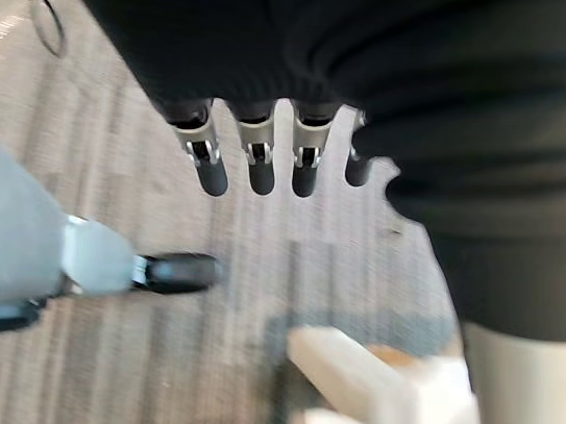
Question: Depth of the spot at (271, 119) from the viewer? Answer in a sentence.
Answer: The camera is 142 mm from the spot at (271, 119).

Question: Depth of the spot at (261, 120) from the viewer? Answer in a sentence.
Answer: The camera is 138 mm from the spot at (261, 120).

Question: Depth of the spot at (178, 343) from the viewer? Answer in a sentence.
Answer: The camera is 532 mm from the spot at (178, 343).

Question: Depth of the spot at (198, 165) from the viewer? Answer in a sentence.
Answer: The camera is 155 mm from the spot at (198, 165).

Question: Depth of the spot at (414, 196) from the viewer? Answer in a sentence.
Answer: The camera is 67 mm from the spot at (414, 196).

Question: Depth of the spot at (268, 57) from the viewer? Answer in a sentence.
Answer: The camera is 69 mm from the spot at (268, 57).

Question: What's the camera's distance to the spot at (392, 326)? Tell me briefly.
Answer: 565 mm from the camera.

